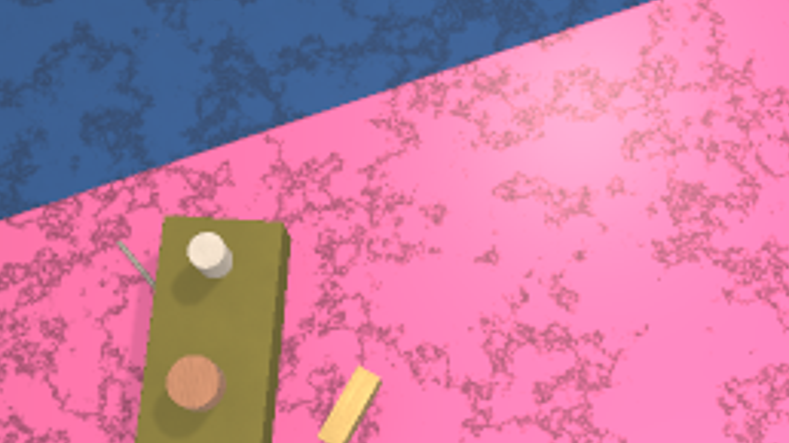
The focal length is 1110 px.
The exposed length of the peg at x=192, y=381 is 0.03m.
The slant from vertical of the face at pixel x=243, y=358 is 90 deg.
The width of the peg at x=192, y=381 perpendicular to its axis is 0.04m.
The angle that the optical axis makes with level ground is 75 deg.
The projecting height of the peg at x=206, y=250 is 0.04m.
